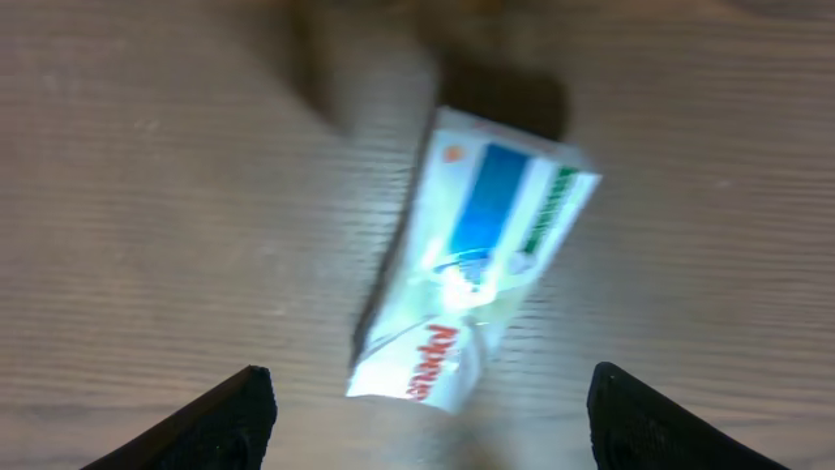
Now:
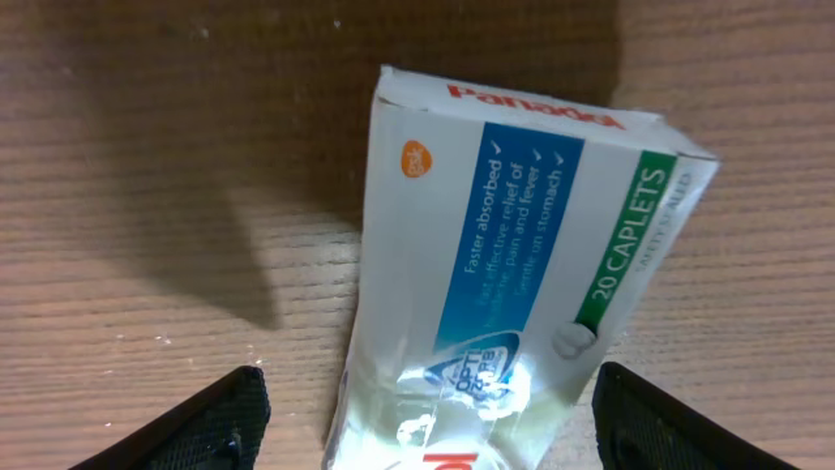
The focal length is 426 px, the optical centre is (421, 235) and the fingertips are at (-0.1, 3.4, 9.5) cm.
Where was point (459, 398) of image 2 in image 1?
[454, 291]
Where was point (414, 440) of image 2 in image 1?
[423, 313]
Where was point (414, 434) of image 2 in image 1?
[424, 308]
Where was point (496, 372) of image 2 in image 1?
[475, 275]
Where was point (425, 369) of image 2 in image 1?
[438, 269]
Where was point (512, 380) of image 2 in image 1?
[483, 282]
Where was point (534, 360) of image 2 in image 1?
[497, 272]
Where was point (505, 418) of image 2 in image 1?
[478, 307]
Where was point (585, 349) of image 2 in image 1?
[524, 270]
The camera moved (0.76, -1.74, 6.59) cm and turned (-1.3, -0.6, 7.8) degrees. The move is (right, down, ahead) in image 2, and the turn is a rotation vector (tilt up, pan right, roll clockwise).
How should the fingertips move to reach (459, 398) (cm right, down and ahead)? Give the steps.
Match in image 1: (454, 291)
Lens distortion: small
Without the rotation = (454, 291) rotated by (1.3, 0.6, -7.8) degrees = (465, 276)
Parallax in y = 276 - 398 = -122 px
Pixels from centre = 276 - 235 = 41 px
Depth = (focal length × move down - pixels from centre × move ahead) / parallax = (426 × (-1.74) - 41 × 6.59) / (-122) = (-741.24 - 270.19) / (-122) = -1011.43 / (-122) = 8.3 cm
Right of the camera = (x - centre x) × depth / focal length = (459 - 421) × 8.3 / 426 = 0.7 cm
Down from the camera = (y - centre y) × depth / focal length = (398 - 235) × 8.3 / 426 = 3.2 cm
From the fingertips = (right, down, depth) - fingertips = (0.7, 3.2, 8.3) - (-0.1, 3.4, 9.5) = (0.8, -0.2, -1.2) cm
Would the fingertips close on that exact spot? yes
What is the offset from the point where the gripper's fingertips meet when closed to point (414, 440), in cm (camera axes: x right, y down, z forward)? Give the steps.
Match in image 1: (423, 313)
Lens distortion: small
Without the rotation = (423, 313) rotated by (1.3, 0.6, -7.8) degrees = (437, 302)
Parallax in y = 302 - 440 = -138 px
Pixels from centre = 302 - 235 = 67 px
Depth = (focal length × move down - pixels from centre × move ahead) / parallax = (426 × (-1.74) - 67 × 6.59) / (-138) = (-741.24 - 441.53) / (-138) = -1182.77 / (-138) = 8.6 cm
Right of the camera = (x - centre x) × depth / focal length = (414 - 421) × 8.6 / 426 = -0.1 cm
Down from the camera = (y - centre y) × depth / focal length = (440 - 235) × 8.6 / 426 = 4.1 cm
From the fingertips = (right, down, depth) - fingertips = (-0.1, 4.1, 8.6) - (-0.1, 3.4, 9.5) = (0.0, 0.7, -0.9) cm
Would the fingertips close on that exact spot? yes
